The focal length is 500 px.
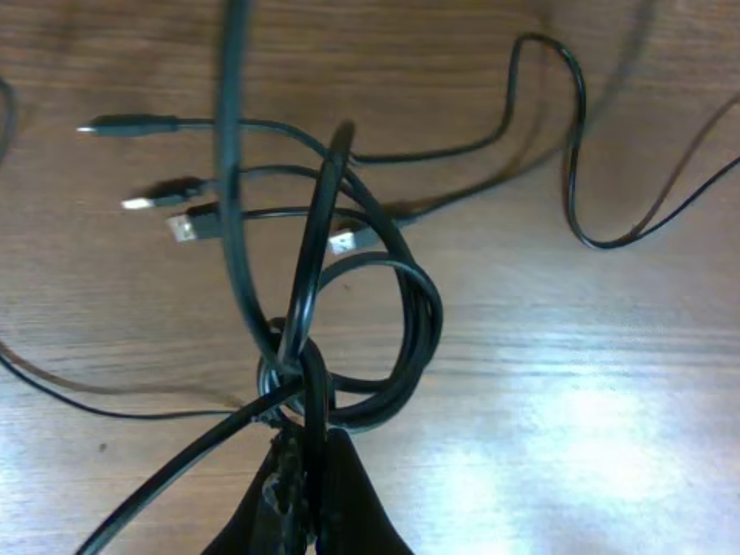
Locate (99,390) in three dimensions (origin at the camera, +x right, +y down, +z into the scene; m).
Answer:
(-0.159, 0.067, 0.279)

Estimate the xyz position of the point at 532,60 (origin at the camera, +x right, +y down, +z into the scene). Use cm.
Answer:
(8.4, -11.3, 27.0)

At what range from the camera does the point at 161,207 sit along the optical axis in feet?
0.834

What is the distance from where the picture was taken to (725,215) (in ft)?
1.063

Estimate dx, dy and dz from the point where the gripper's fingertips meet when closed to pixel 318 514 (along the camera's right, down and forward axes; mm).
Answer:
(3, -1, -26)

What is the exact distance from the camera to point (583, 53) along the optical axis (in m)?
0.274

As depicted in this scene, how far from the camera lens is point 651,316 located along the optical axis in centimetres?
33.8

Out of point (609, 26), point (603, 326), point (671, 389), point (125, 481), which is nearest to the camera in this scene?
point (609, 26)

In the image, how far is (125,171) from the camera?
0.804ft

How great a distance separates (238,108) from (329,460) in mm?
213

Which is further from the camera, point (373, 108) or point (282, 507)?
point (373, 108)

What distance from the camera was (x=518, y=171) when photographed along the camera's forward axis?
0.945 feet

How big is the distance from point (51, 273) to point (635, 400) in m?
0.376

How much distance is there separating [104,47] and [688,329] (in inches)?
15.08

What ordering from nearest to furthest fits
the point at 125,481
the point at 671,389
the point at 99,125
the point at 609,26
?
the point at 99,125
the point at 609,26
the point at 125,481
the point at 671,389

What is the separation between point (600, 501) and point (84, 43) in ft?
1.444

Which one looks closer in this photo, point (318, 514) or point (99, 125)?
point (318, 514)

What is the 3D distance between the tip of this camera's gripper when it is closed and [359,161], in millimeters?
198

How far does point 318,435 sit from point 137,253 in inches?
8.34

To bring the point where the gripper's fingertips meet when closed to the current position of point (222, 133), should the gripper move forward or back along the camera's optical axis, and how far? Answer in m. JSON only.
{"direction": "forward", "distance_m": 0.152}

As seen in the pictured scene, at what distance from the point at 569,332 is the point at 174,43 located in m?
0.281

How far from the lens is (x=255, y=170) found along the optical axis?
0.846 feet

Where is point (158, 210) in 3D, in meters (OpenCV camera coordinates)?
(-0.112, -0.035, 0.254)

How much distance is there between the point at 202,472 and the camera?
31.0cm

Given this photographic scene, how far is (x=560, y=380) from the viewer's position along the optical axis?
340 mm

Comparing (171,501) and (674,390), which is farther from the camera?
(674,390)

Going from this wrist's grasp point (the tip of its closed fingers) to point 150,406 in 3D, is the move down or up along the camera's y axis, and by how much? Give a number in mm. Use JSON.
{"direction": "down", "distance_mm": 43}
